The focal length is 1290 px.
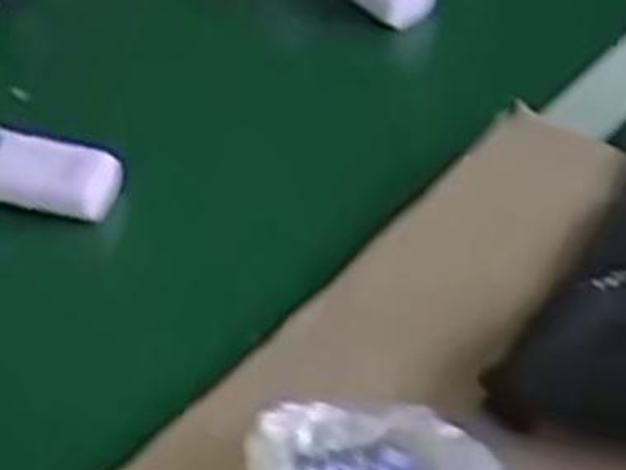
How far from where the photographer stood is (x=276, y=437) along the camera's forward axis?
21.38 inches

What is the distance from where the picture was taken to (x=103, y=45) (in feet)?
3.328

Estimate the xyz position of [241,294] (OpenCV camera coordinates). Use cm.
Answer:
(-6.2, 5.2, 113.4)

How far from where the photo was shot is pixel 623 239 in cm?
63.4

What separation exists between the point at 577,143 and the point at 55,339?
0.344 meters

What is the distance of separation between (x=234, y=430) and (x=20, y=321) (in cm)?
25.3

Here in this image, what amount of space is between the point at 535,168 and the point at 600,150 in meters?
0.041

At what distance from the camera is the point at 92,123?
1.064m

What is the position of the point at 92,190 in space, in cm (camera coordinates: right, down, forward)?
(-12.4, -2.5, 73.0)

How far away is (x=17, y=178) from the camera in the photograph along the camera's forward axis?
0.733 m

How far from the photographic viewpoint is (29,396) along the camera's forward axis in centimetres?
82.6

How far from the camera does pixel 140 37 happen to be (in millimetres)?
996

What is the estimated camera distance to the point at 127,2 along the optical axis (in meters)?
0.980

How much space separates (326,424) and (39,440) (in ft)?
1.112

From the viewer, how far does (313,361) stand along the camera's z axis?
2.073 feet

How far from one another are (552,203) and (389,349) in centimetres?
13.2

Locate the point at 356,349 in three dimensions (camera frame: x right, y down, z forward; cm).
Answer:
(2.1, 5.5, 63.0)
